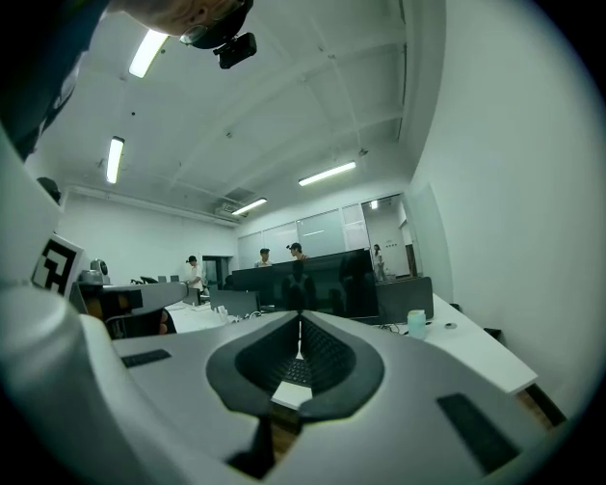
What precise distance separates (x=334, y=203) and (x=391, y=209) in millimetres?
1313

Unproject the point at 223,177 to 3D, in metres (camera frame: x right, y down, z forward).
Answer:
(-1.960, -1.582, 3.129)

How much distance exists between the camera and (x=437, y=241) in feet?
5.710

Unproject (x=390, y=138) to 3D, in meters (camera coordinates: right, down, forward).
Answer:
(1.891, -2.245, 2.450)

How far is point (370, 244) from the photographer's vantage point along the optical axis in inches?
111.67

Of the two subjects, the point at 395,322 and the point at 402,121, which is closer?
the point at 395,322

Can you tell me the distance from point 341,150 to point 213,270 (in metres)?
5.023

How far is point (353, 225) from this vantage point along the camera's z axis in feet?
9.728

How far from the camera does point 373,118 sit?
187.1 cm

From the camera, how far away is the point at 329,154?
9.524 feet

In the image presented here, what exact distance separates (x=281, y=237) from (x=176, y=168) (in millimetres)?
2934

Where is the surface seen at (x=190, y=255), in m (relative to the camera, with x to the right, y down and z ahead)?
(-3.108, 0.376, 3.417)

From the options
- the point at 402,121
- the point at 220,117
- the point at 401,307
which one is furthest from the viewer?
the point at 402,121

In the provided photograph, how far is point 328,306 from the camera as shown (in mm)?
741

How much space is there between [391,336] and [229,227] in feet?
17.528

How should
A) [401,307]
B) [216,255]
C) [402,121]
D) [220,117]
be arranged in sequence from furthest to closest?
[216,255] → [402,121] → [220,117] → [401,307]

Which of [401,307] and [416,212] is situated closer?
[401,307]

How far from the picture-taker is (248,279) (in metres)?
1.389

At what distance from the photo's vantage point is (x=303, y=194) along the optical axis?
11.452ft

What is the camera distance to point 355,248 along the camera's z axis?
115.18 inches

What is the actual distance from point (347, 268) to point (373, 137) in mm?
3143

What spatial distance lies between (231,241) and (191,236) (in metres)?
1.348

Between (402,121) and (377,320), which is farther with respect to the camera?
(402,121)
